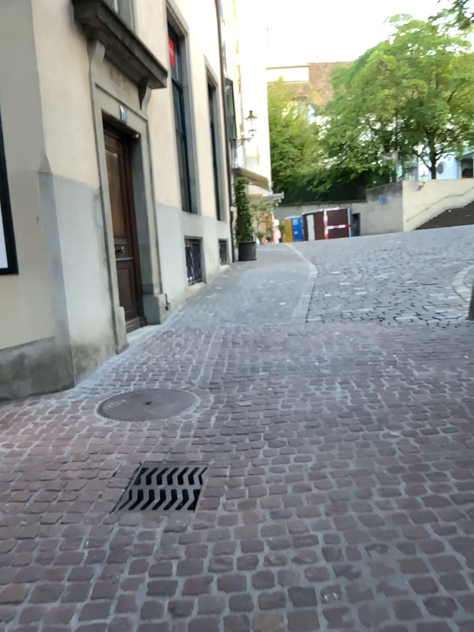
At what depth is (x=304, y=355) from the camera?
15.8 ft

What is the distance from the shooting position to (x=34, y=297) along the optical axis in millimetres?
4232

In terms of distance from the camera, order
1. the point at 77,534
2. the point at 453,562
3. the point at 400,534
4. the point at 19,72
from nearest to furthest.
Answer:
the point at 453,562, the point at 400,534, the point at 77,534, the point at 19,72

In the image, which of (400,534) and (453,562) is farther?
(400,534)

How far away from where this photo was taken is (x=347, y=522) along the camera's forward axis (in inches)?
87.4

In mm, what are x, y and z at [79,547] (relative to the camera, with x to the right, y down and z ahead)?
(-634, 934, 2196)

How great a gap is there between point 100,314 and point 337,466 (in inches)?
114

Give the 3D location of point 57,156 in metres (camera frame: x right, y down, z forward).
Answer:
(-1.40, -1.25, 4.22)

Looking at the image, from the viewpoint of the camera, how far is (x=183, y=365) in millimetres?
4800

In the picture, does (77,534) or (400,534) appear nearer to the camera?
(400,534)

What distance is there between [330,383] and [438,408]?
0.89 meters

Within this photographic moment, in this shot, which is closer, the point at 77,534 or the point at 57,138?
the point at 77,534

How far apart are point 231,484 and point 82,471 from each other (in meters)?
0.82

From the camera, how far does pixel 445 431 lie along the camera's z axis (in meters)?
2.99

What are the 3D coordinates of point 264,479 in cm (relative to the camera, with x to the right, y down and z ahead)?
(13, 80, 268)

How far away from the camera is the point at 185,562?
6.73 ft

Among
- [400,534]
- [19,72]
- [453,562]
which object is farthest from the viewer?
[19,72]

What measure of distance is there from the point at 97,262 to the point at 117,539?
3133 millimetres

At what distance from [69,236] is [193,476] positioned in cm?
255

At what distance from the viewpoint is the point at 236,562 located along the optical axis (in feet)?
6.62

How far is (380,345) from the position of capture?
15.9 feet

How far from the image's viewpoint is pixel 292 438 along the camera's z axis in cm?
313

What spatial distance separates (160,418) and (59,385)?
1.14 m
